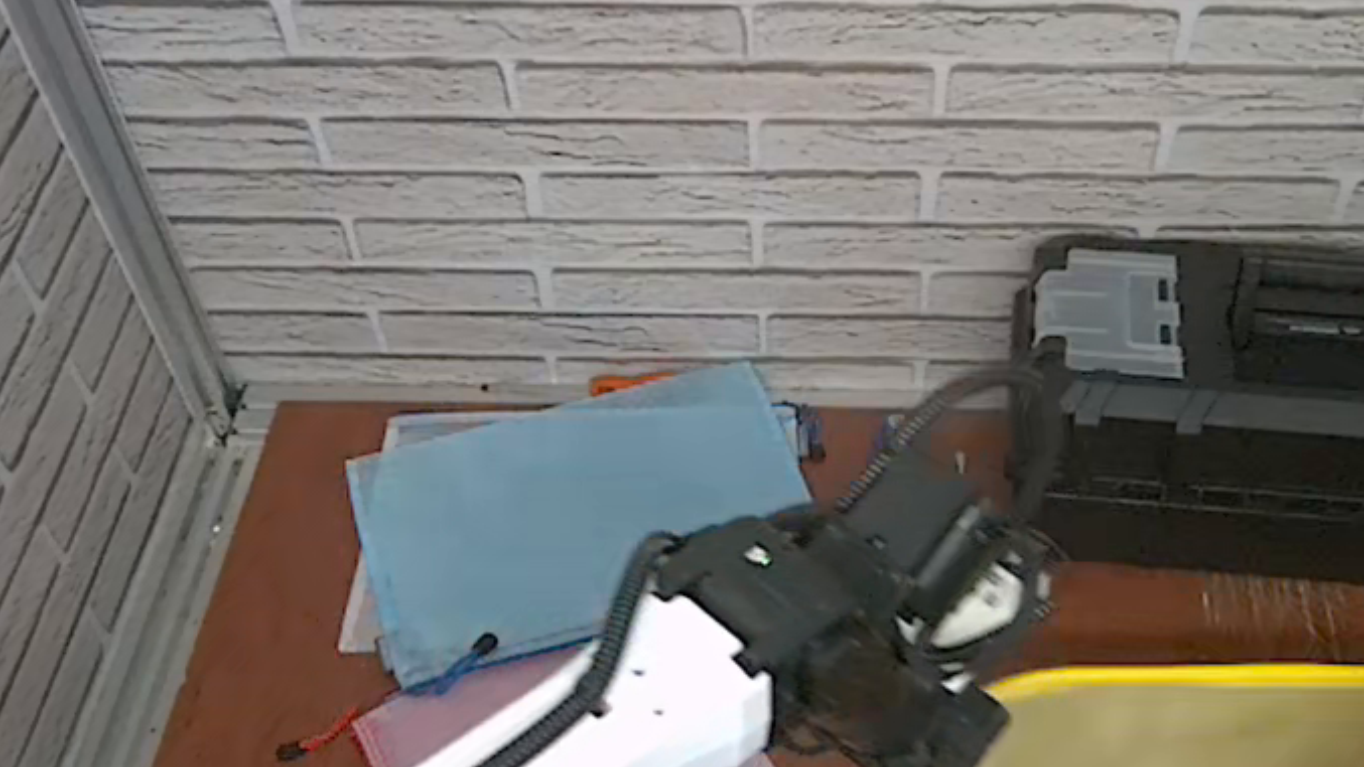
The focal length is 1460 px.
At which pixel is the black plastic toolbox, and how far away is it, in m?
(1340, 415), 0.990 m
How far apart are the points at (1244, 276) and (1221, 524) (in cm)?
17.5
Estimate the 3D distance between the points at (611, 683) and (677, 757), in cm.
4.0
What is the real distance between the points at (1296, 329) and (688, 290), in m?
0.47
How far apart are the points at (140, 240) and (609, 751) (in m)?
0.81
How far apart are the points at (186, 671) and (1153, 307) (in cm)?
75.2
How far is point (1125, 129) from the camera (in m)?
1.07
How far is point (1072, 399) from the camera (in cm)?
99.8
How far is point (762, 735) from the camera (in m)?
0.55
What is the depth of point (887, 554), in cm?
61.8
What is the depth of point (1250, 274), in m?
1.02
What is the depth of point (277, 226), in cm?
113.5
